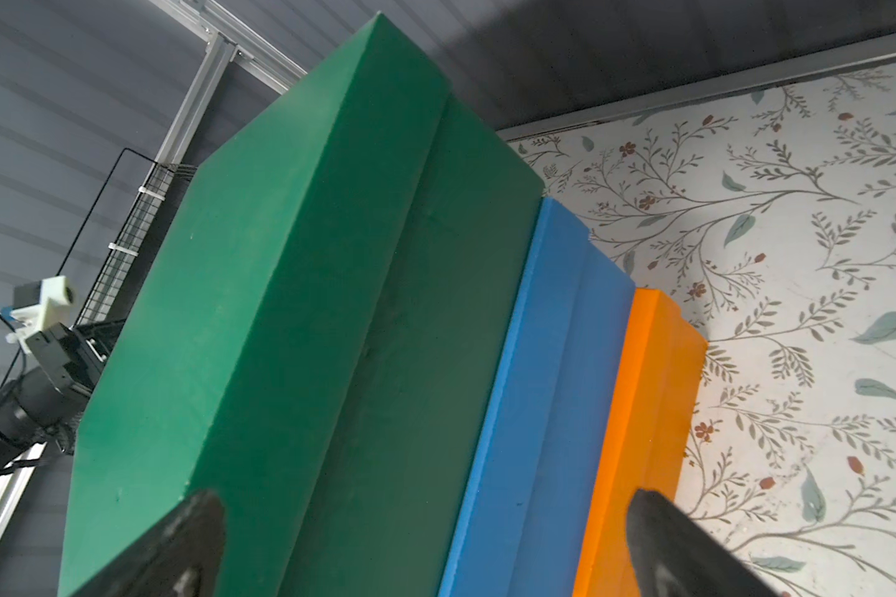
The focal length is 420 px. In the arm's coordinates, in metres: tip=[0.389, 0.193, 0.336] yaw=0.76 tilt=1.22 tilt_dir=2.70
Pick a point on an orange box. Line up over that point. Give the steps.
Orange box: at (662, 361)
Where the gripper would land: (767, 568)
Offset right in the picture ≈ -0.003 m
Offset up in the picture ≈ 0.112 m
Picture right, in the arm's axes = (cos(yaw), sin(yaw)) = (cos(0.76), sin(0.76)) = (0.725, 0.689)
Picture up, in the arm's axes = (-sin(yaw), cos(yaw)) = (-0.689, 0.725)
Move = offset right × picture right + offset up × picture up = -0.003 × (0.725, 0.689) + 0.112 × (-0.689, 0.725) = (-0.079, 0.079) m
New position = tip + move = (0.389, 0.193) + (-0.079, 0.079) = (0.310, 0.272) m
Length of the move = √((-0.079)² + 0.079²) = 0.112 m
Lined up already (within 0.02 m)? 0.112 ≥ 0.02, so no
